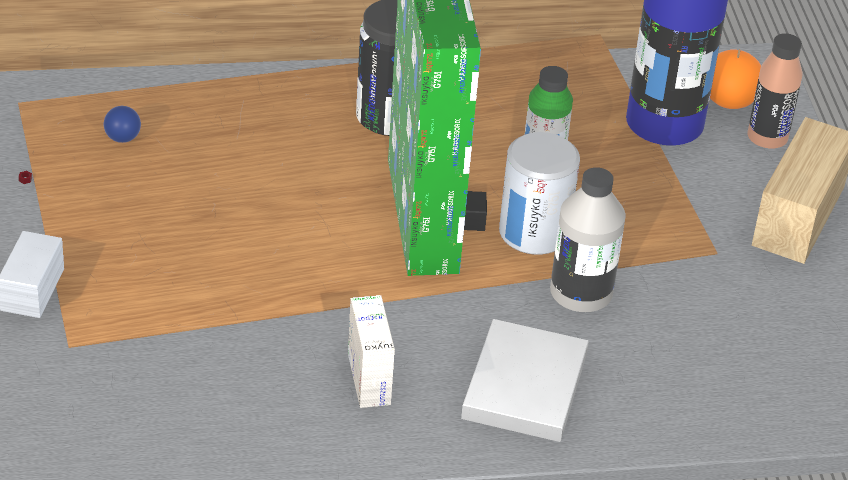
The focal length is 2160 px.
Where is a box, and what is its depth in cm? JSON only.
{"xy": [370, 351], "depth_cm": 201.6}
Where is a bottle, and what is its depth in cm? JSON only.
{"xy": [776, 93], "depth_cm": 234.3}
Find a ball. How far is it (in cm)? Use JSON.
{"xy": [122, 124], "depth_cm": 230.6}
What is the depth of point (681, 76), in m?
2.320
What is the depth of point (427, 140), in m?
2.085
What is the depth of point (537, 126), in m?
2.319
